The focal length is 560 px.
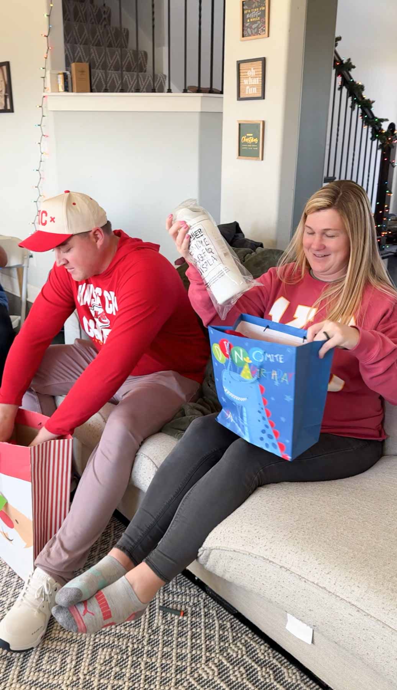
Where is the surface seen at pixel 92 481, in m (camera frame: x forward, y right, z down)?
(1.61, -0.31, 0.39)

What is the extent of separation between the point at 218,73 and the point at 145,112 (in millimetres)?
2750

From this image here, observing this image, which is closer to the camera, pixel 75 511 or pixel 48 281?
pixel 75 511

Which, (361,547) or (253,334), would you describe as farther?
(253,334)

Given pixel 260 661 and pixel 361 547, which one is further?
pixel 260 661

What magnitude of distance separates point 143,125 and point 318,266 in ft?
8.28

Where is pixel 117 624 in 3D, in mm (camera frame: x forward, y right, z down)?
(1403, -203, 699)

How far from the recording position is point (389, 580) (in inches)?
43.6

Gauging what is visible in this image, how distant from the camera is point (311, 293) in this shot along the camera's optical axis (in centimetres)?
165

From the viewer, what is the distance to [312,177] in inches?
107

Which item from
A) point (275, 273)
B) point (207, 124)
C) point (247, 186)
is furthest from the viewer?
point (207, 124)

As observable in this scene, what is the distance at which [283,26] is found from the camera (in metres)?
2.37

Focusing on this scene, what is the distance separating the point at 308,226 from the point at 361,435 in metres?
0.61

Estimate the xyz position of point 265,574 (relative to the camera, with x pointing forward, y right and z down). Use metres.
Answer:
(1.24, 0.15, 0.51)

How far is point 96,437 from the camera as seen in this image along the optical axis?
1.85m

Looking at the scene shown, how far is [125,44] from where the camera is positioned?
5.33 meters

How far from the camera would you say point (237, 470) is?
140 cm

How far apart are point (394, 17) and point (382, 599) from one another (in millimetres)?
7578

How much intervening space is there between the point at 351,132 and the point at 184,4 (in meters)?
2.12

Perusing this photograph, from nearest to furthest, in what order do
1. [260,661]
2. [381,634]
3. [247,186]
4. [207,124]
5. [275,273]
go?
[381,634]
[260,661]
[275,273]
[247,186]
[207,124]

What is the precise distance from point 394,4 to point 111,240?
260 inches

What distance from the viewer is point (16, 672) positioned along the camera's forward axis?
1432 millimetres

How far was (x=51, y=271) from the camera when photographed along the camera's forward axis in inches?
80.3
